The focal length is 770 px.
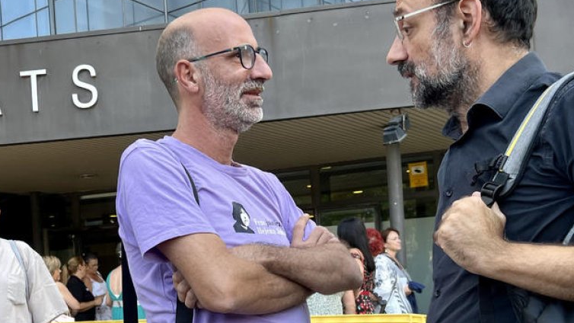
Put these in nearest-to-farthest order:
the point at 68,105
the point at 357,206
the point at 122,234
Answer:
the point at 122,234, the point at 68,105, the point at 357,206

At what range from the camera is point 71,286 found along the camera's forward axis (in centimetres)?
1033

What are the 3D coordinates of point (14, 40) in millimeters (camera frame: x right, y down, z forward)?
(-3306, -1467, 9124)

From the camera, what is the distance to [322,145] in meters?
11.6

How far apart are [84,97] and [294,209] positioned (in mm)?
6837

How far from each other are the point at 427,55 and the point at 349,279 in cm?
78

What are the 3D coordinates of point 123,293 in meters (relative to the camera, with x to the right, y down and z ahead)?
(-0.49, 0.39, 2.26)

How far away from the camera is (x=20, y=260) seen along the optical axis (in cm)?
488

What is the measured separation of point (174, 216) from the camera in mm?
2019

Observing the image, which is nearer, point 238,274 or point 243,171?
point 238,274

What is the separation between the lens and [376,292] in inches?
303

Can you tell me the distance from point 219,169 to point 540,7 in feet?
23.8

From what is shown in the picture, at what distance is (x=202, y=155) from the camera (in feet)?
7.56

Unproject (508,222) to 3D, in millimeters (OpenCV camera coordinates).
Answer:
(456, 127, 1635)

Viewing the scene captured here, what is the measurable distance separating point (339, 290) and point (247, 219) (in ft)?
1.16

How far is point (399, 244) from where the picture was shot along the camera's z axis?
8690 millimetres

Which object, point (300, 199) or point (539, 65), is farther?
point (300, 199)

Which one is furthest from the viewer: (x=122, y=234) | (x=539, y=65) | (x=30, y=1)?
(x=30, y=1)

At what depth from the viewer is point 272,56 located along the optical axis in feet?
28.8

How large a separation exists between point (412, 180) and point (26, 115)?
704 centimetres

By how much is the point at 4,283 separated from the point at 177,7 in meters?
19.9

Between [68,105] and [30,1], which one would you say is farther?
[30,1]

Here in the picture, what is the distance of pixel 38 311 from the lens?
4.89 metres
